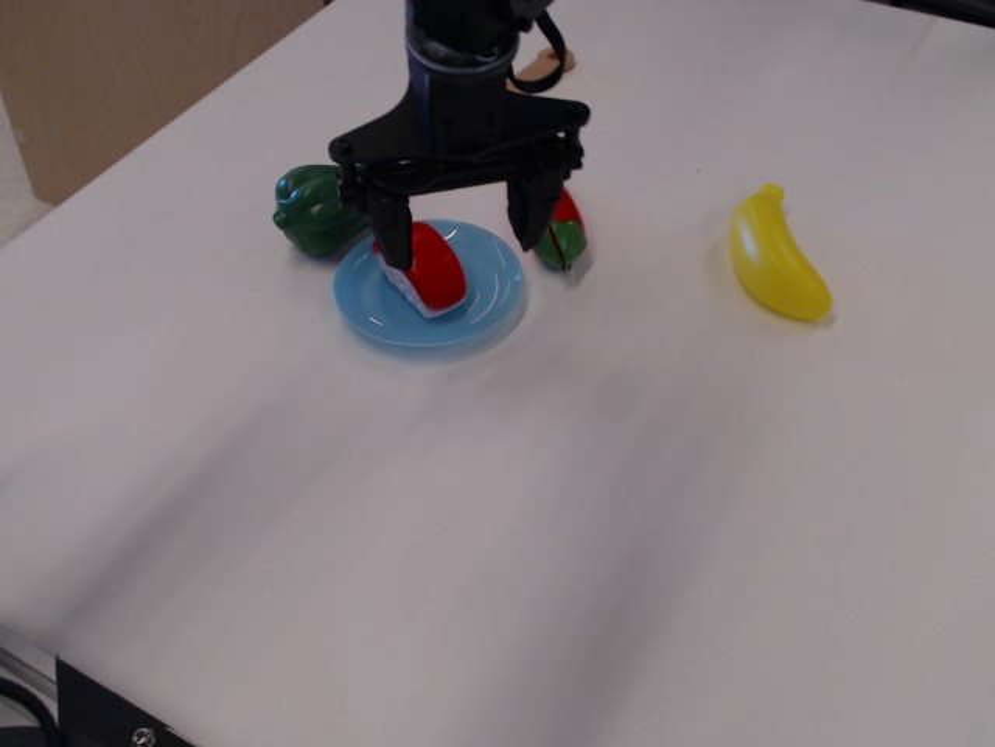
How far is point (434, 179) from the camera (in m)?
0.377
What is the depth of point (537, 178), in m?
0.378
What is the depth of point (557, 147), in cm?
37.8
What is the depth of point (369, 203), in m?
0.374
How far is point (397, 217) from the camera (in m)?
0.376
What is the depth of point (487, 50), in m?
0.318
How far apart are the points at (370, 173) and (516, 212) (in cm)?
7.8
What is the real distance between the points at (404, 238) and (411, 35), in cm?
8.8
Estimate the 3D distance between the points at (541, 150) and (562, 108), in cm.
1.8
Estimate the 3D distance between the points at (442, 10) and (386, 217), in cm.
9.0
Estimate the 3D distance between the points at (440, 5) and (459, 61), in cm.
1.9
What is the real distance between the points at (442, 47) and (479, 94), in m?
0.023
